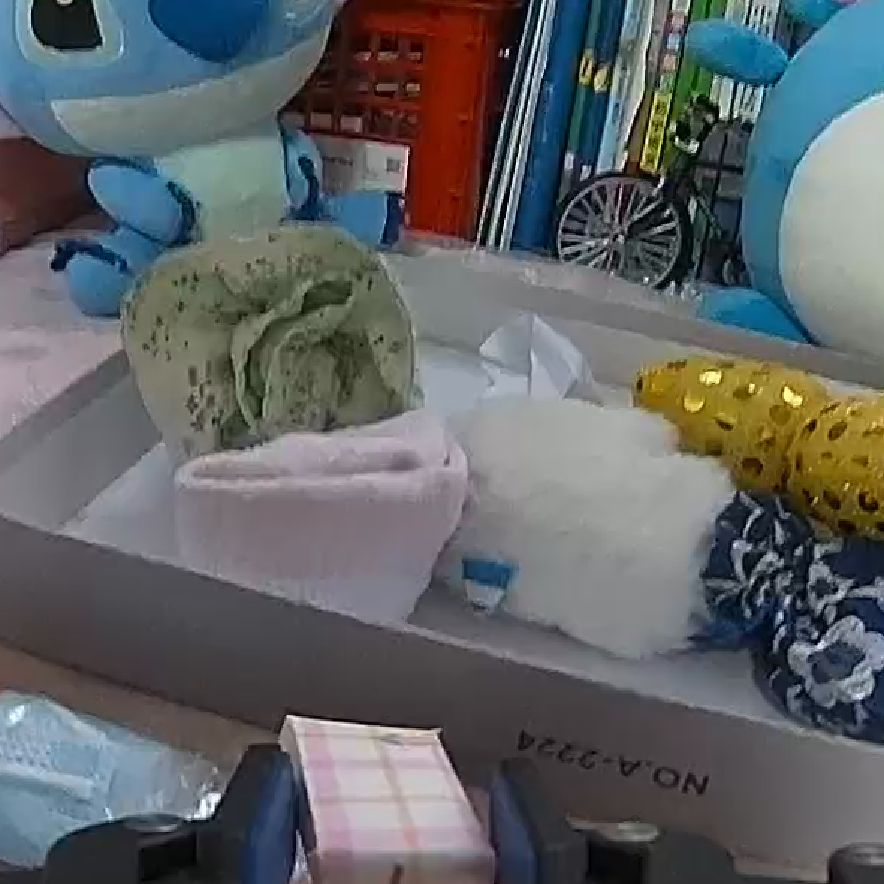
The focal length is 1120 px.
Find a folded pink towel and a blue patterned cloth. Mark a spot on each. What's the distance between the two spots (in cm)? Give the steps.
Folded pink towel: pixel (323, 513), depth ≈ 23.1 cm
Blue patterned cloth: pixel (862, 640), depth ≈ 21.8 cm
Gap across the image ≈ 11.6 cm
Depth gap = 23.1 − 21.8 = 1.3 cm
Total distance = √(gap across the image² + depth gap²) = √(11.6² + 1.3²) = 11.7 cm
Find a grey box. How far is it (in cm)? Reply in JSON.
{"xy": [600, 760], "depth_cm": 20.1}
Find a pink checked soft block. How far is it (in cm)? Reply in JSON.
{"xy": [391, 808], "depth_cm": 13.0}
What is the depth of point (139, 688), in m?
0.230
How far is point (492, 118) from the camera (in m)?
0.530
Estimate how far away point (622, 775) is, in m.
0.201
